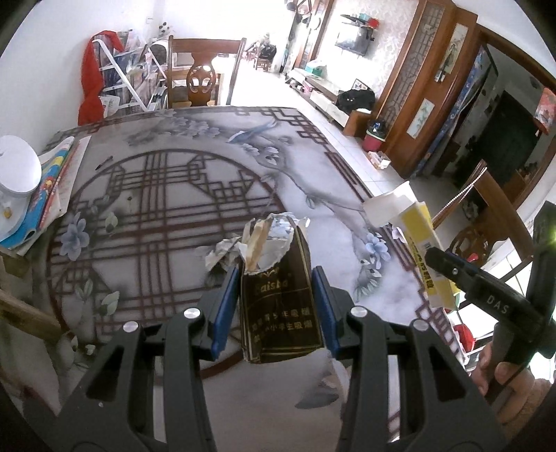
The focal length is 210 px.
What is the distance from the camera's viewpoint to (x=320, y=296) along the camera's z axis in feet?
0.306

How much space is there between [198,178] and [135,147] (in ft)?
0.637

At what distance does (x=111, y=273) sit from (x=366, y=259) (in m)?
0.384

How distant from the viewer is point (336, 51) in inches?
95.05

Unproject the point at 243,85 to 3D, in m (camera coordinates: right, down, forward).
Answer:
(-0.502, -2.053, 2.808)

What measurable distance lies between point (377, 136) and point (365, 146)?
202 mm

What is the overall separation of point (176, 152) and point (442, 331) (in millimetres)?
622

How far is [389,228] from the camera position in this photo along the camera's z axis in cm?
38.7

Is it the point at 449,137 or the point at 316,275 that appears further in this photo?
the point at 449,137

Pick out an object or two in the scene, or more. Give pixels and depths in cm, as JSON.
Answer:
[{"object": "table", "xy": [167, 195], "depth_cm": 32.0}, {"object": "torn dark brown carton", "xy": [280, 299], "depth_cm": 10.6}, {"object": "wooden chair", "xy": [202, 80], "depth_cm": 87.8}]

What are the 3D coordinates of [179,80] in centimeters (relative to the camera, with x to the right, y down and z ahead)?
(-69.9, -100.3, 120.3)

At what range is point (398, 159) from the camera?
204.3cm

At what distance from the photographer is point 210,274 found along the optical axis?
0.846 feet

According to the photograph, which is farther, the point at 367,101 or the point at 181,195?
the point at 367,101

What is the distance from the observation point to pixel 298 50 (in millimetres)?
3146

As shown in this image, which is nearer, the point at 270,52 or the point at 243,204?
the point at 243,204

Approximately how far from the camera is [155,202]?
0.306 m

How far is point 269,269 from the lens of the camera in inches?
4.48
